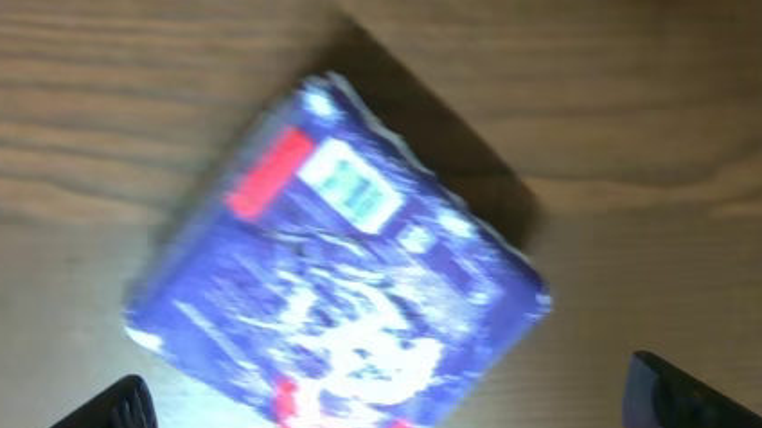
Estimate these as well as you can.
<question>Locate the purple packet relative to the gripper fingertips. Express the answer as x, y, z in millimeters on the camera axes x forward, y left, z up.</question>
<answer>(121, 13, 0)</answer>
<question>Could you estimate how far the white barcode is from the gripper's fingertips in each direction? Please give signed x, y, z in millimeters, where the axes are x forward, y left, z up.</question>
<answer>(118, 13, 45)</answer>
